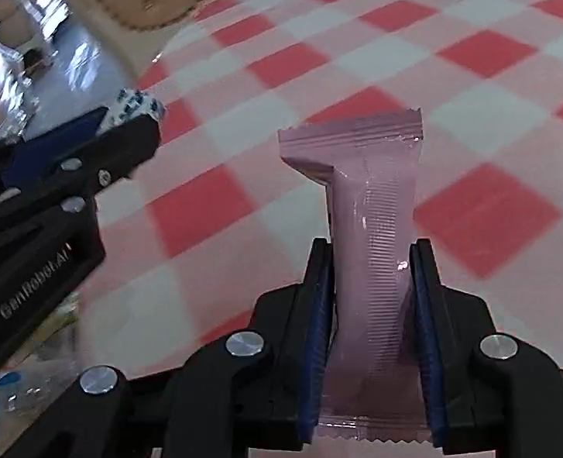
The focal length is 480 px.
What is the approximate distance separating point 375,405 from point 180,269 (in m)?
0.169

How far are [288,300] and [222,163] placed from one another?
0.212 metres

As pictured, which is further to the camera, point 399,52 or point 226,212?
point 399,52

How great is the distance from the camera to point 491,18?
1.094 ft

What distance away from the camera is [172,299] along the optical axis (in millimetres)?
236

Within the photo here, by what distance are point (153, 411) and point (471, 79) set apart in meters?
0.288

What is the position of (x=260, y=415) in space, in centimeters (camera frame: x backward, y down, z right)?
(-7.2, 3.0, -0.4)

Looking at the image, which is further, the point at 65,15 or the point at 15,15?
the point at 65,15

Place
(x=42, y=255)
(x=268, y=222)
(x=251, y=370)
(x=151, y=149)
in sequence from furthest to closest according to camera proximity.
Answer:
(x=268, y=222), (x=151, y=149), (x=42, y=255), (x=251, y=370)

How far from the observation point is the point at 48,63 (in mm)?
3085

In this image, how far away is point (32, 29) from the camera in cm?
283.1

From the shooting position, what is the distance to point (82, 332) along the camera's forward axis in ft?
0.781

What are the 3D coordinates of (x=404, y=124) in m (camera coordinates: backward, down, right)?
(-0.116, -0.026, 0.031)

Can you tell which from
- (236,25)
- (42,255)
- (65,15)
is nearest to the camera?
(42,255)

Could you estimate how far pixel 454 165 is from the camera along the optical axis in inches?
9.44

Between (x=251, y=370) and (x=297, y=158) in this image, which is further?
(x=297, y=158)

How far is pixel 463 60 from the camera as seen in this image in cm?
30.4

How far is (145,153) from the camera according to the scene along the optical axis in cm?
17.6

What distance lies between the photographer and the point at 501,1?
35.1cm

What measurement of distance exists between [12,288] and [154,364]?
0.120 meters

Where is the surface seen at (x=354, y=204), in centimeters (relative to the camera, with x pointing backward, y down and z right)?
(-11.2, -0.6, 1.7)

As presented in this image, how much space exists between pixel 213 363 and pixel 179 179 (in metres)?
0.238
